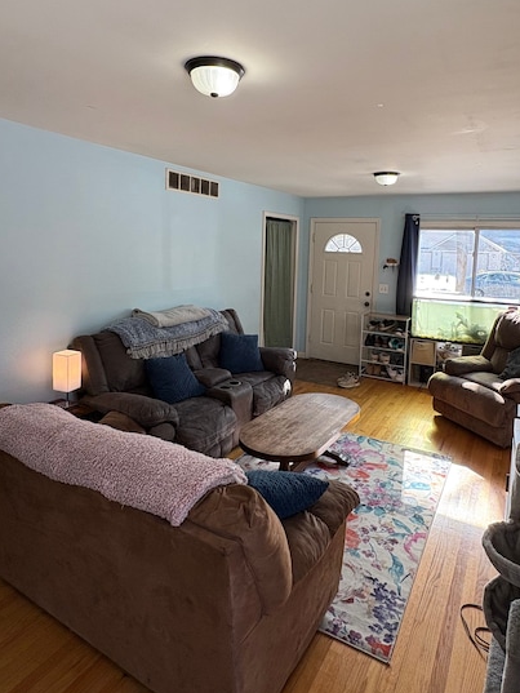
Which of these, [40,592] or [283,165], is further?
[283,165]

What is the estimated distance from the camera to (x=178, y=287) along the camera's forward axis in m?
4.37

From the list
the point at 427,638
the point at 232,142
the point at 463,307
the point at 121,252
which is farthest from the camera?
the point at 463,307

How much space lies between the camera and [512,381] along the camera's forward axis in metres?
3.89

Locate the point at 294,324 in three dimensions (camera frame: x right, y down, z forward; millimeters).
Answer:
(530, -387, 6635)

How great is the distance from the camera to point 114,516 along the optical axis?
1623 mm

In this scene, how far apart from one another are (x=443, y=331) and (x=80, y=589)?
4847 millimetres

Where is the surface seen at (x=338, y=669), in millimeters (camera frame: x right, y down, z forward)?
(327, 1286, 1993)

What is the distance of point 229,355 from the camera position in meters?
4.39

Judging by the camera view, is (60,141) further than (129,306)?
No

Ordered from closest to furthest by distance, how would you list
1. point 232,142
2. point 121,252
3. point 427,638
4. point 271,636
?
point 271,636
point 427,638
point 232,142
point 121,252

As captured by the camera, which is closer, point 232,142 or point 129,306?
point 232,142

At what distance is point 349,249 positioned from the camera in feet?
20.1

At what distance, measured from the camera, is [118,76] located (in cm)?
188

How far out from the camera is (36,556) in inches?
81.2

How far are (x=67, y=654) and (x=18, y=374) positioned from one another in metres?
1.69

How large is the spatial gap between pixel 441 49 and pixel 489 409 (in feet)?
10.6

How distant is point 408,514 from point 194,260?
2.97 m

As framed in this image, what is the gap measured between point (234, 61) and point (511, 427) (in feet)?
11.9

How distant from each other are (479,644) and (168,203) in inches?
148

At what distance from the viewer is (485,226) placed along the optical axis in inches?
203

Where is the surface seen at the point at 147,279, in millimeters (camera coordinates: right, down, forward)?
(-1009, -641, 4002)

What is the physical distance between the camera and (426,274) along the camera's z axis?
5683 millimetres
